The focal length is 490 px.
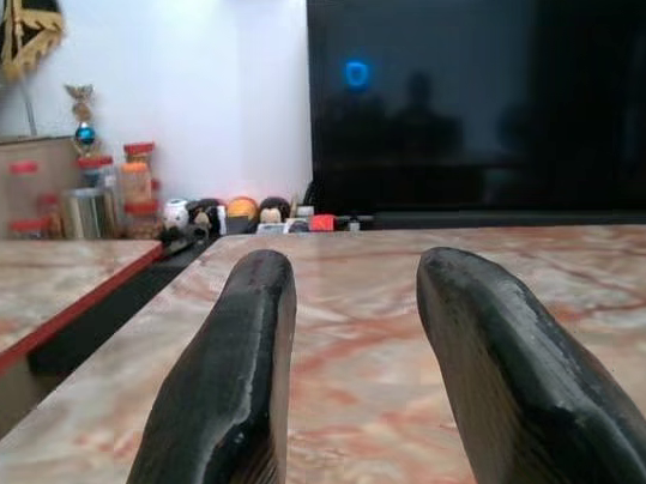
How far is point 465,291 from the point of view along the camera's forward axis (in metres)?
0.080

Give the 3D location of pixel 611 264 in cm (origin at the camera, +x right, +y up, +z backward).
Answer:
(37.1, -2.8, -63.3)

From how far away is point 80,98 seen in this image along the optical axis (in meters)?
1.470

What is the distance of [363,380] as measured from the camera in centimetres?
39.2

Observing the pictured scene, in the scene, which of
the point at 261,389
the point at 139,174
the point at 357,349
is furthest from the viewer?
the point at 139,174

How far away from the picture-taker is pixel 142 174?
1.377m

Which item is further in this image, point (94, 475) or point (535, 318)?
point (94, 475)

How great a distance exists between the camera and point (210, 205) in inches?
58.02

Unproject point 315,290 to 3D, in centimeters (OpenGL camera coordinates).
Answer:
(-0.9, -5.9, -58.5)

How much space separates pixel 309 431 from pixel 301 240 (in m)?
0.529

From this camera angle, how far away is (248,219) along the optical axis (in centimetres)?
138.9

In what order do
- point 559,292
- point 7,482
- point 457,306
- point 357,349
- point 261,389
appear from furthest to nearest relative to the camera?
point 559,292 > point 357,349 > point 7,482 > point 457,306 > point 261,389

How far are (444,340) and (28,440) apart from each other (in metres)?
0.358

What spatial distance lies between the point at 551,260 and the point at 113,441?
1.863ft

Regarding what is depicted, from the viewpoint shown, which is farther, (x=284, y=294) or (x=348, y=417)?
(x=348, y=417)

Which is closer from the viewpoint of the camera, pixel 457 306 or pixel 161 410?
pixel 161 410

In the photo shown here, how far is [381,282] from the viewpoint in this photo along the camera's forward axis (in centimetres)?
60.2

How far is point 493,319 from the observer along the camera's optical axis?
0.071 m

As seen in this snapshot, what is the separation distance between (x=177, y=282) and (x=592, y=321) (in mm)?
486

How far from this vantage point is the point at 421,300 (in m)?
0.105

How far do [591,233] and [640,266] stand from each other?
192mm

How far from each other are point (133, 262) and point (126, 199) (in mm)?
690

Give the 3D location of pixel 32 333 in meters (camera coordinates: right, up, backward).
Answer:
(-0.314, -0.100, -0.514)
